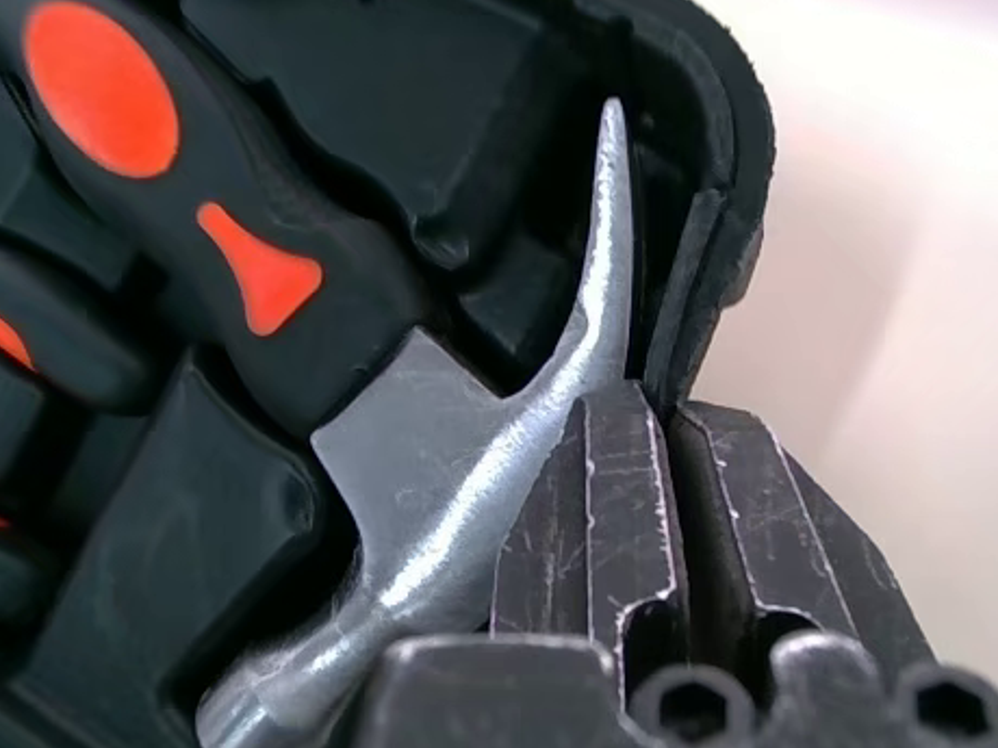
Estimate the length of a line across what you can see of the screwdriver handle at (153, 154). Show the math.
Actual size: about 2.4 cm
Opposite edges: (96, 212), (228, 80)
Size in the image = sqrt((228 - 96)^2 + (212 - 80)^2) = 187 px
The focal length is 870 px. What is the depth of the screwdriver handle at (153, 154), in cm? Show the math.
Distance from the camera = focal length * actual size / size in the image = 870 * 2.4 / 187 = 11.2 cm
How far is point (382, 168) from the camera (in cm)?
10.6
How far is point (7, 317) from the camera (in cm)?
13.6
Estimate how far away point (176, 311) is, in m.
0.114
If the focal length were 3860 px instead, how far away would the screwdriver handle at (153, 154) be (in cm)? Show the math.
Distance from the camera = focal length * actual size / size in the image = 3860 * 2.4 / 187 = 49.5 cm
